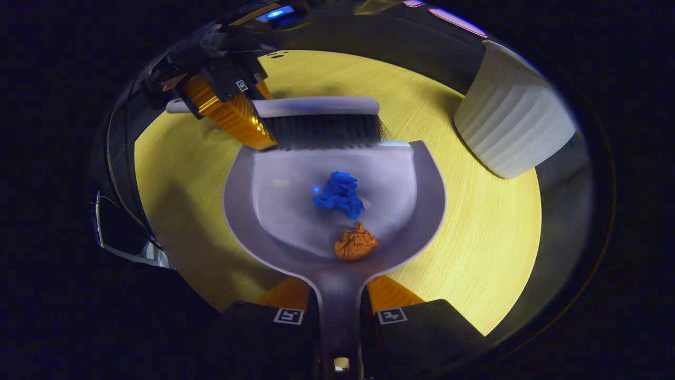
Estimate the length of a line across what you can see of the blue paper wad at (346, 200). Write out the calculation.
Physical size ≈ 4.5 cm
Edges: (325, 184), (360, 211)
Size in the image = √((360 - 325)² + (211 - 184)²) = 44 px
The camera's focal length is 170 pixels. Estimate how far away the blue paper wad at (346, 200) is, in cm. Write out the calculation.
Distance = focal length × physical size / size in the image = 170 × 4.5 / 44 = 17.4 cm
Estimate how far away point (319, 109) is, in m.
0.134
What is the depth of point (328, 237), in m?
0.152
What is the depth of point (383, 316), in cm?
6.2
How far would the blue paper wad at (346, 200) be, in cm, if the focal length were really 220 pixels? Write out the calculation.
Distance = focal length × physical size / size in the image = 220 × 4.5 / 44 = 22.5 cm
